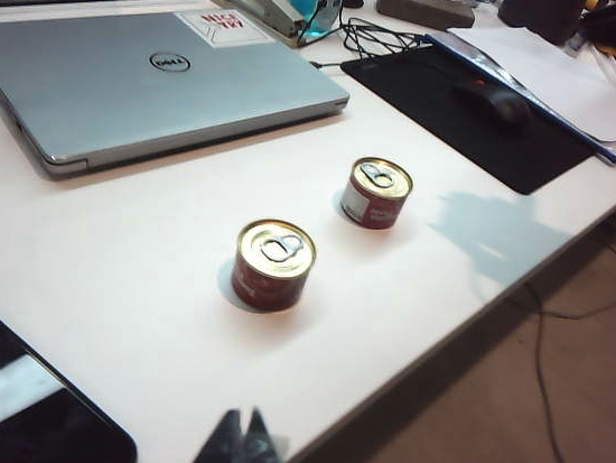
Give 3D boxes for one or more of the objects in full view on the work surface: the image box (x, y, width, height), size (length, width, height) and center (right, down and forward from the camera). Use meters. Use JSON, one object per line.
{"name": "small tin can", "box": [232, 219, 84, 92], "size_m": [0.051, 0.049, 0.038], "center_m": [-0.025, 0.025, 0.351]}

